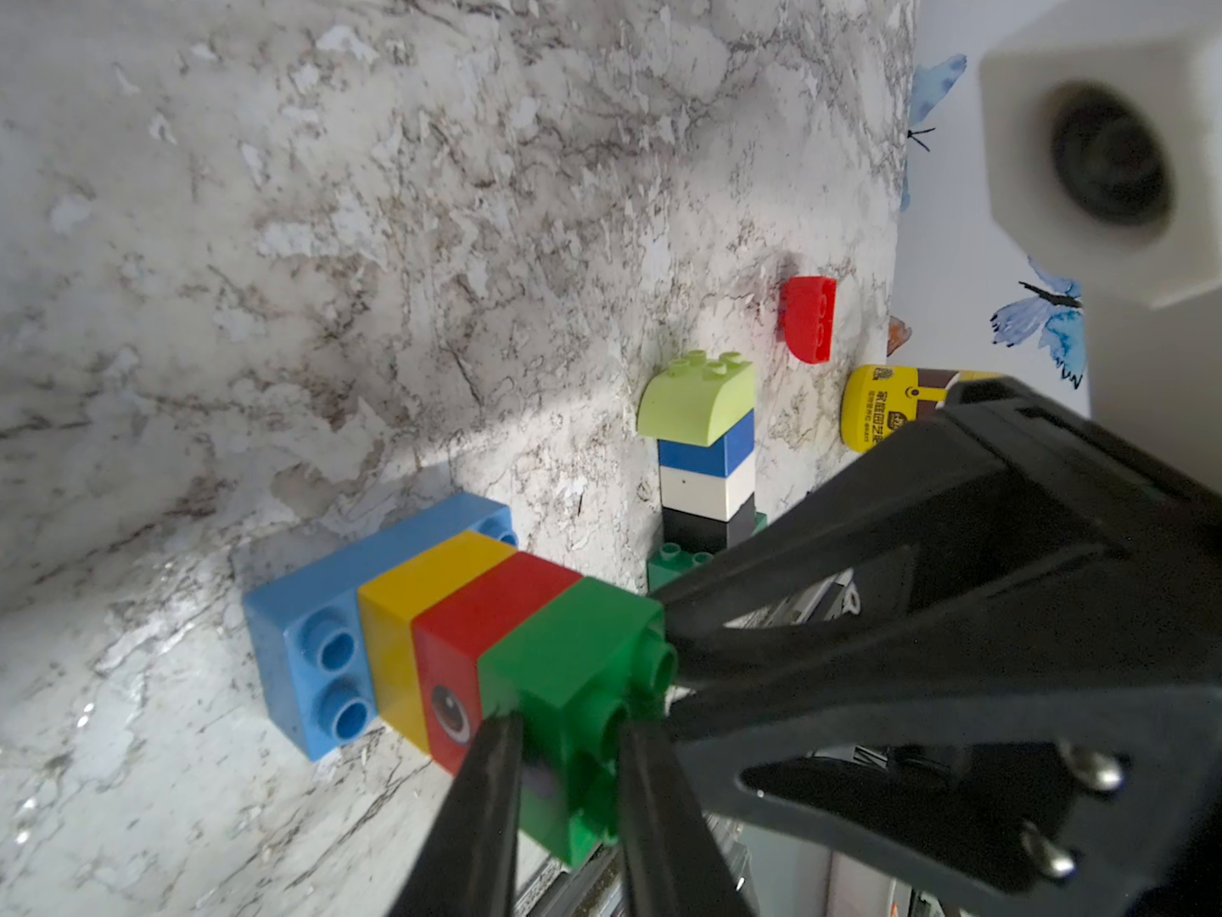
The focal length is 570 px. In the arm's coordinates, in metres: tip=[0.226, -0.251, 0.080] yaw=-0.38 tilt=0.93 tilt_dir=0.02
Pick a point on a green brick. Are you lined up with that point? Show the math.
Green brick: at (582, 667)
Going straight down, the gripper lands at: (465, 686)
Offset right in the picture: about 0.003 m
Offset up in the picture: about 0.012 m
Picture right, in the arm's axes = (cos(yaw), sin(yaw)) = (cos(-0.38), sin(-0.38)) = (0.929, -0.371)
Picture up, in the arm's axes = (-sin(yaw), cos(yaw)) = (0.371, 0.929)
Move = offset right * picture right + offset up * picture up = 0.003 * (0.929, -0.371) + 0.012 * (0.371, 0.929) = (0.007, 0.010) m
Goal = tip + move = (0.226, -0.251) + (0.007, 0.010) = (0.233, -0.241) m
Distance to move = sqrt(0.007^2 + 0.010^2) = 0.012 m
Lined up (within 0.02 m)? 0.012 < 0.02, so yes
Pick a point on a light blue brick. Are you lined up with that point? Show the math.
Light blue brick: at (305, 607)
Going straight down, the gripper lands at: (465, 686)
Offset right in the picture: about -0.014 m
Offset up in the picture: about 0.011 m
Picture right, in the arm's axes = (cos(yaw), sin(yaw)) = (cos(-0.38), sin(-0.38)) = (0.929, -0.371)
Picture up, in the arm's axes = (-sin(yaw), cos(yaw)) = (0.371, 0.929)
Move = offset right * picture right + offset up * picture up = -0.014 * (0.929, -0.371) + 0.011 * (0.371, 0.929) = (-0.009, 0.015) m
Goal = tip + move = (0.226, -0.251) + (-0.009, 0.015) = (0.217, -0.236) m
Distance to move = sqrt((-0.009)^2 + 0.015^2) = 0.017 m
Lined up (within 0.02 m)? 0.017 < 0.02, so yes
